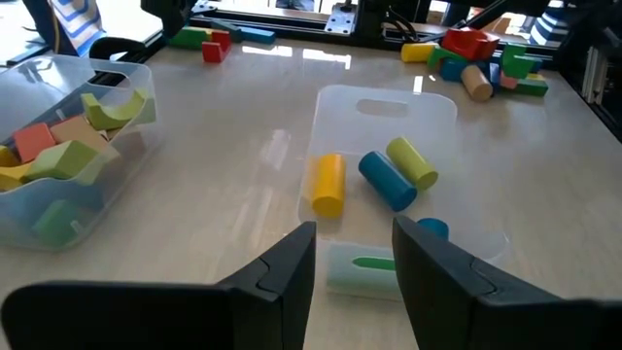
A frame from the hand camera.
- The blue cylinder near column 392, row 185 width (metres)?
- 0.028 metres
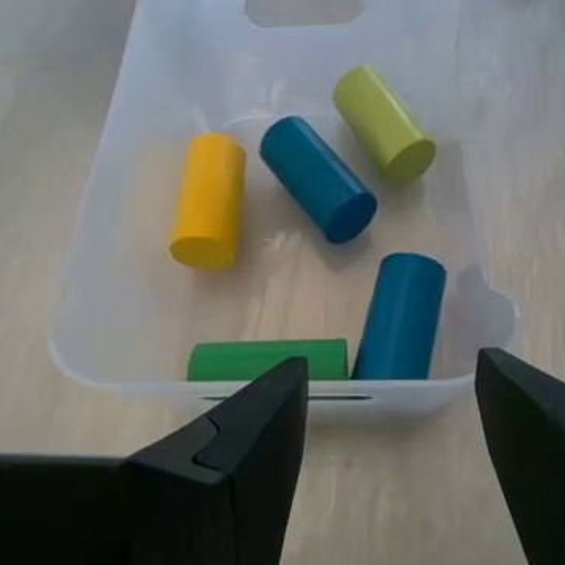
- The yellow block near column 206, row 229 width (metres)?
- 0.028 metres
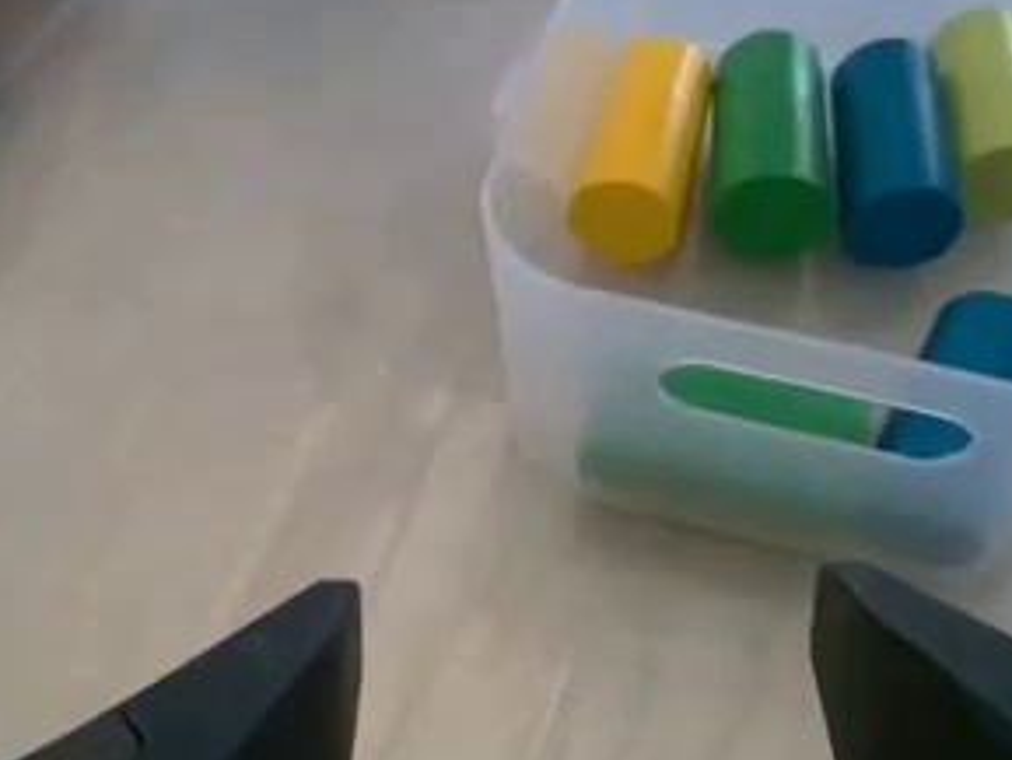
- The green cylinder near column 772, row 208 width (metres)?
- 0.029 metres
